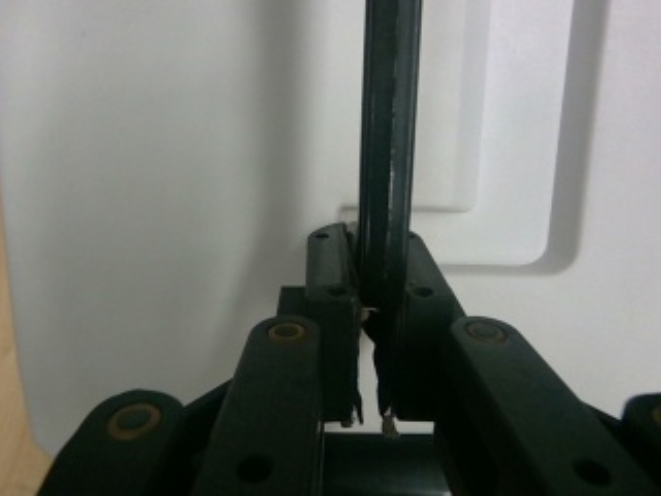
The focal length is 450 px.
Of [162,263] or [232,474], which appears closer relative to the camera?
[232,474]

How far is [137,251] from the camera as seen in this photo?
6.29 inches

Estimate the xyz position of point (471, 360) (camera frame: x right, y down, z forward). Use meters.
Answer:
(0.021, 0.017, 0.069)

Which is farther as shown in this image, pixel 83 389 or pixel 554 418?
pixel 83 389

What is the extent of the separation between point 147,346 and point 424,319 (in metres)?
0.12

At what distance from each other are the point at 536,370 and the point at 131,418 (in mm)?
57

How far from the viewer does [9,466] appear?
1.026ft

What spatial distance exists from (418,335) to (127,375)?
0.13m

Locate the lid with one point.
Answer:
(168, 187)

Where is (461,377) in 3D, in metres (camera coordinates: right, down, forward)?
(0.020, 0.020, 0.070)

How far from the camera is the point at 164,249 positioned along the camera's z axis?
16.0 centimetres

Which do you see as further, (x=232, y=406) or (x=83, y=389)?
(x=83, y=389)

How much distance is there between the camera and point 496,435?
0.190 ft

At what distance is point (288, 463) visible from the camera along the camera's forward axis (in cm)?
5.0

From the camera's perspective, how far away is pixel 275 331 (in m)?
0.07

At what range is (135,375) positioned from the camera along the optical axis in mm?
169

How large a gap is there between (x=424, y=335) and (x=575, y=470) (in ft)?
0.11

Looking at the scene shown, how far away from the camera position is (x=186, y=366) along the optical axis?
0.552 feet
